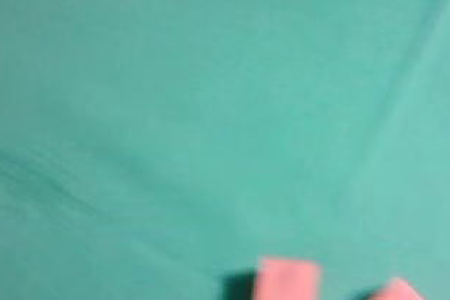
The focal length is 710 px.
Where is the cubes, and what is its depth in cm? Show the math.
Location: (289, 289)
Endpoints: (254, 286), (317, 292)
Size in the image = √((317 - 254)² + (292 - 286)²) = 63 px
Physical size ≈ 3.3 cm
Depth = focal length × physical size / size in the image = 710 × 3.3 / 63 = 37.2 cm
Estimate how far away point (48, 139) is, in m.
0.43
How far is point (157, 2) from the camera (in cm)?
46.1
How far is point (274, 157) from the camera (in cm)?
42.6
